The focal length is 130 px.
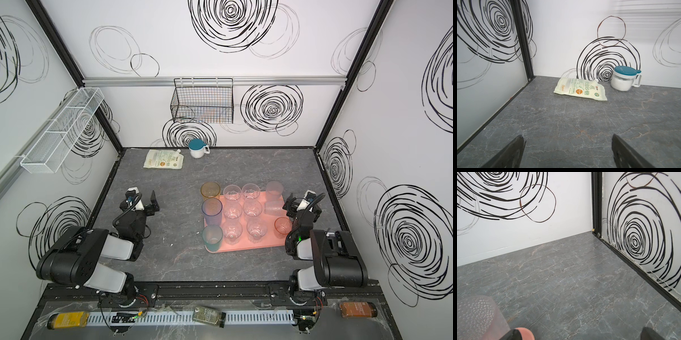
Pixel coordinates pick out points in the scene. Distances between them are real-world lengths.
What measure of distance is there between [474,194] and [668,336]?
1.872ft

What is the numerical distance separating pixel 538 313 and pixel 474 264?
322 millimetres

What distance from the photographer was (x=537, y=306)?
25.4cm

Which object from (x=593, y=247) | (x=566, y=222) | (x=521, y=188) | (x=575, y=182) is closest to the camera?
(x=593, y=247)

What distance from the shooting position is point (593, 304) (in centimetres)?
23.4

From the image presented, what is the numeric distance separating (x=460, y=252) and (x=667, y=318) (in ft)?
2.02

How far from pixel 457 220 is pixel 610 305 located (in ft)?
1.67

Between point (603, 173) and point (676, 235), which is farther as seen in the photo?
point (603, 173)

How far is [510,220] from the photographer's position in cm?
46.7

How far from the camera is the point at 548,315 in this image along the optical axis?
234 mm

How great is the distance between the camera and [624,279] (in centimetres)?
27.1

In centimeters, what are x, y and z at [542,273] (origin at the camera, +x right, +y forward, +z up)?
(-6.7, 34.0, -4.4)

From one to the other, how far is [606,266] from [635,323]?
0.15 metres

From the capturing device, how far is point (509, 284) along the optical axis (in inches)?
12.82

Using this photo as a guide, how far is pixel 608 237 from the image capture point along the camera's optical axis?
1.675 feet

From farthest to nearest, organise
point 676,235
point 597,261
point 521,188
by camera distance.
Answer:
point 521,188, point 597,261, point 676,235

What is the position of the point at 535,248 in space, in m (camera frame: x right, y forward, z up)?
(-0.118, 0.465, 0.025)

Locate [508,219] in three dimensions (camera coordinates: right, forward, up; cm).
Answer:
(-20.5, 46.4, 11.7)

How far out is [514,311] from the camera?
25.7 centimetres

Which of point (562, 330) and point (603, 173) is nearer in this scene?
point (562, 330)

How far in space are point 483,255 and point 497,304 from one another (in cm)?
28.5

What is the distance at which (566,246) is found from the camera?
1.439 feet

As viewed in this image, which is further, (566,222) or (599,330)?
(566,222)
